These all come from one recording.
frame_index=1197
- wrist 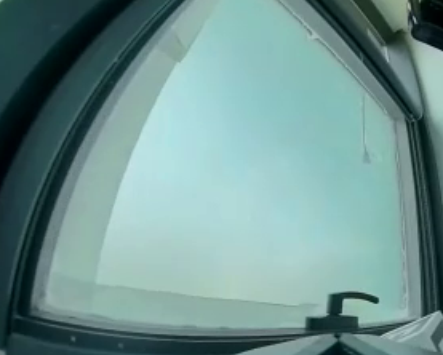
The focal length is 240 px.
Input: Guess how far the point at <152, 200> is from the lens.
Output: 33.3 cm.
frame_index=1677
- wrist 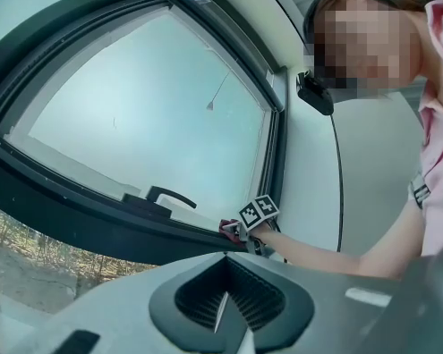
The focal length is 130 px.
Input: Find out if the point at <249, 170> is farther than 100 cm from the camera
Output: No.
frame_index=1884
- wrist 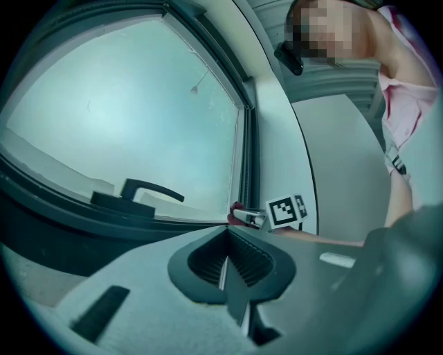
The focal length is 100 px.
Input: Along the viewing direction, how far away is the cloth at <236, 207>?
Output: 32.2 cm.
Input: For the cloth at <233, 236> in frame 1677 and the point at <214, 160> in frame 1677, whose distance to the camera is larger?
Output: The point at <214, 160> in frame 1677.
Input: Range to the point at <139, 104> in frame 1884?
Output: 18.8 cm.
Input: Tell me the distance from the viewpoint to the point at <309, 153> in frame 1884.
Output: 42.2 cm.
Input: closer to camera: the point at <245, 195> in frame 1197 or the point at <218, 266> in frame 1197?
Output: The point at <218, 266> in frame 1197.
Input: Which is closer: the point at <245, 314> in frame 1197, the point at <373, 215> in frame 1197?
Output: The point at <245, 314> in frame 1197.
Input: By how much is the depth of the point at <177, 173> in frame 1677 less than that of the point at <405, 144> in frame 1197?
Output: 29.6 cm.
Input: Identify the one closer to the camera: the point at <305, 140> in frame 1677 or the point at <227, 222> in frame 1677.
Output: The point at <227, 222> in frame 1677.
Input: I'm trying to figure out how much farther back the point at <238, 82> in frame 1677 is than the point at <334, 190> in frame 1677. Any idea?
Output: 21.5 cm.
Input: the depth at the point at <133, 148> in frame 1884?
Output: 18.5 cm.
